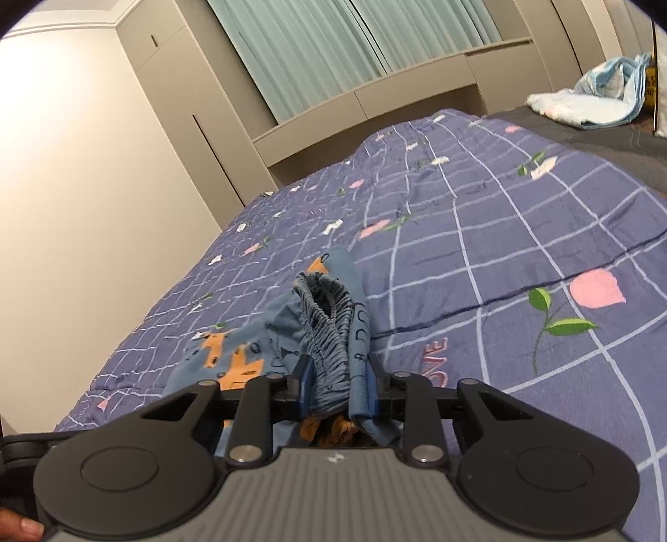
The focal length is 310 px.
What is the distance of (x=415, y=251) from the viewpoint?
29.2cm

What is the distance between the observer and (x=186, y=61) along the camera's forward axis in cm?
143.9

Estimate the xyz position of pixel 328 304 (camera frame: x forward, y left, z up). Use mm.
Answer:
(172, 5, -9)

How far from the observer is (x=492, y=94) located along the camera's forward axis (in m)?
1.34

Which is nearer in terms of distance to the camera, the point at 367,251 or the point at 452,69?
the point at 367,251

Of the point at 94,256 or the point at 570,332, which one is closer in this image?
the point at 570,332

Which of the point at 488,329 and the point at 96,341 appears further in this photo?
the point at 96,341

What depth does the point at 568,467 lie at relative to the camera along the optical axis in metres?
0.04

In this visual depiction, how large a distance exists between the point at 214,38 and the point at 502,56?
1.93 metres

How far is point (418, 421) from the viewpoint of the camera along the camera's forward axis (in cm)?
6.9

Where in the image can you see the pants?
(233,354)

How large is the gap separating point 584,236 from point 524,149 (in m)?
0.26

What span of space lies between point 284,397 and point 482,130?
688 millimetres

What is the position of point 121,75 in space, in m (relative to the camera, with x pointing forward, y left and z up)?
(1.375, 1.517, 1.502)

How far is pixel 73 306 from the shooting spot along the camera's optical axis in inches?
41.02

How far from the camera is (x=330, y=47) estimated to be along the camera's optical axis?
1695 millimetres

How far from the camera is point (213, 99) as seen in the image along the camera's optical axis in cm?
159.0
